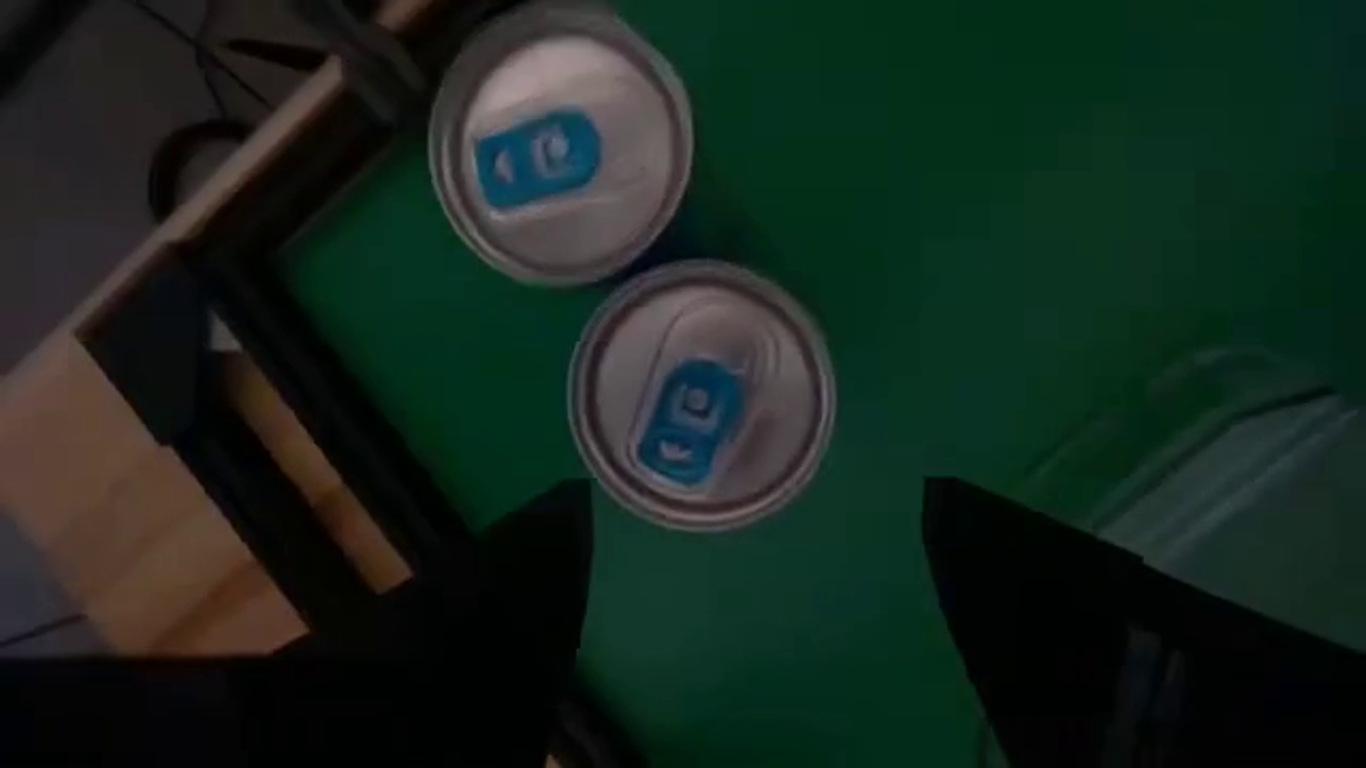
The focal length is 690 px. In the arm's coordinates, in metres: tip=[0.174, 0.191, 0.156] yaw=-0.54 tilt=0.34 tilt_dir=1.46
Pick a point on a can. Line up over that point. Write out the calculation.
Can: at (699, 370)
Spot straight below the gripper: (758, 484)
Gap right in the picture ~ -0.011 m
Gap up in the picture ~ 0.022 m
Picture right, in the arm's axes = (cos(yaw), sin(yaw)) = (cos(-0.54), sin(-0.54)) = (0.858, -0.514)
Picture up, in the arm's axes = (-sin(yaw), cos(yaw)) = (0.514, 0.858)
Move = gap right * picture right + gap up * picture up = -0.011 * (0.858, -0.514) + 0.022 * (0.514, 0.858) = (0.002, 0.025) m
New position = tip + move = (0.174, 0.191) + (0.002, 0.025) = (0.176, 0.216) m
Distance to move = sqrt(0.002**2 + 0.025**2) = 0.025 m
Already lined up (within 0.02 m)? 0.025 >= 0.02, so no
